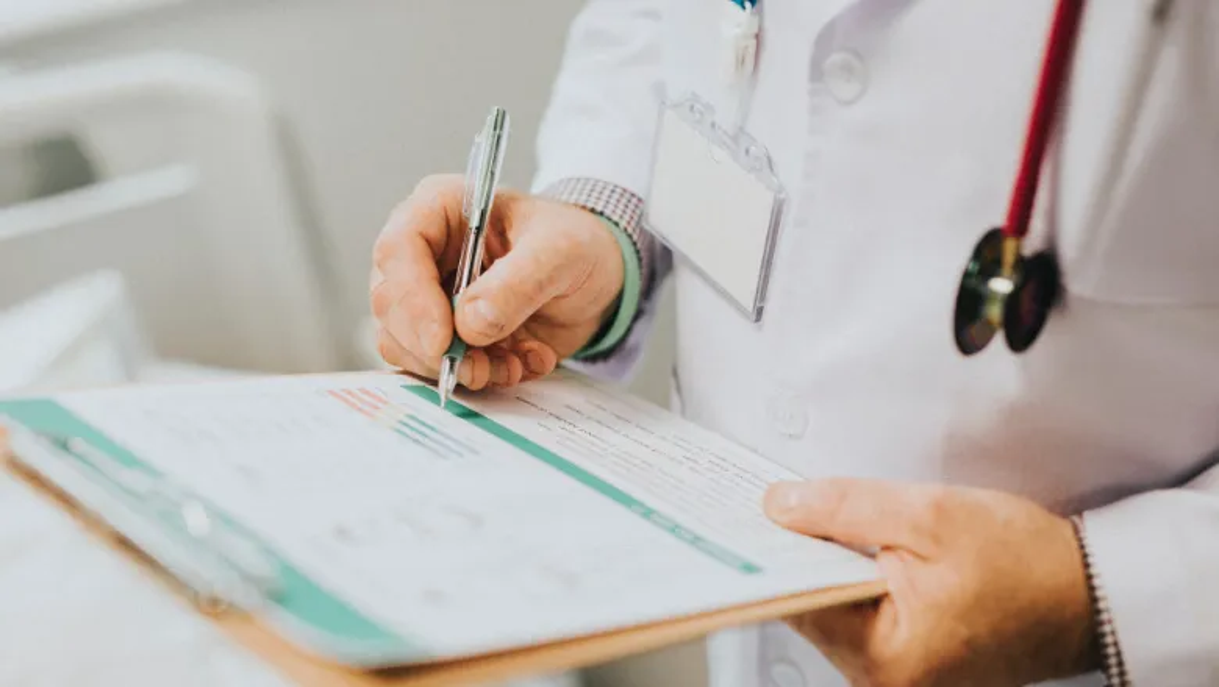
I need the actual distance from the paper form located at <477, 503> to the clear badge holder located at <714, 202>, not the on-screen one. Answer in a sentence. That's roughly 21.5 centimeters.
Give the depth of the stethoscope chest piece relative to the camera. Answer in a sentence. That's 59.2 centimeters.
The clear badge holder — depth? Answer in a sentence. It's 72.5 centimeters away.
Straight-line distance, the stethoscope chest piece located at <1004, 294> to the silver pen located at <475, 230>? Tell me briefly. Just about 23.6 centimeters.
